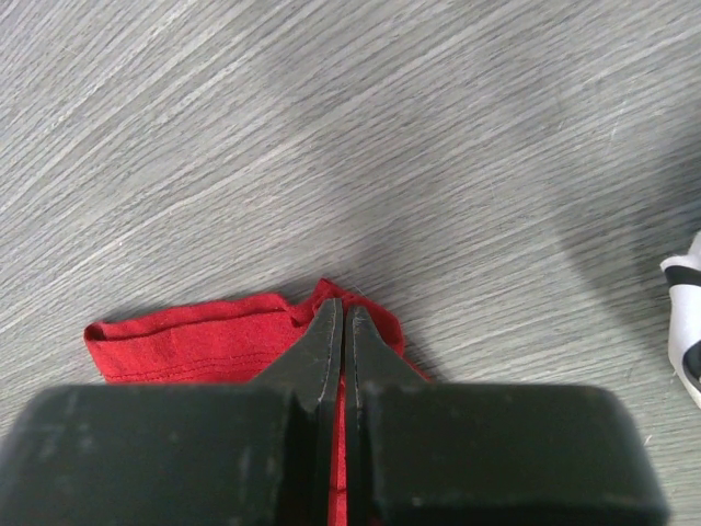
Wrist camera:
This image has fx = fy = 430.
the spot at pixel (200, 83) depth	157 mm
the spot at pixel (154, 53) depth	158 mm
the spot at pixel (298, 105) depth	149 mm
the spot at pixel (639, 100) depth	120 mm
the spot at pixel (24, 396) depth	247 mm
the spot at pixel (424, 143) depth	141 mm
